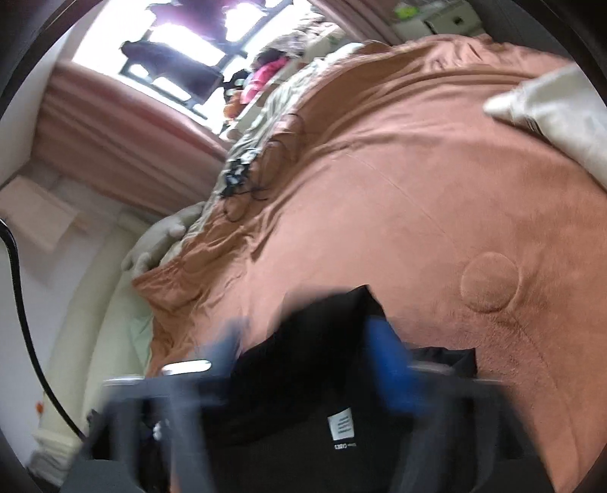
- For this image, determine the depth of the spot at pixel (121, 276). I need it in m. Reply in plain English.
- The spot at pixel (121, 276) has a depth from the camera of 1.191 m.
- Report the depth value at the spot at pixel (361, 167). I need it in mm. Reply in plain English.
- From the viewpoint of this photo, the spot at pixel (361, 167) is 365 mm away.
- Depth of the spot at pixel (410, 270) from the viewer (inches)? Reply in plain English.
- Relative to the camera, the spot at pixel (410, 270) sits at a depth of 8.6 in.
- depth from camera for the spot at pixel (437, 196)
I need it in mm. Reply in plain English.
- Seen from the camera, the spot at pixel (437, 196) lies at a depth of 224 mm.
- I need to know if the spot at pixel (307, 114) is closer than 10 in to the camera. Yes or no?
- No
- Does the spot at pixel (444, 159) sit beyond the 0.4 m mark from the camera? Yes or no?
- No
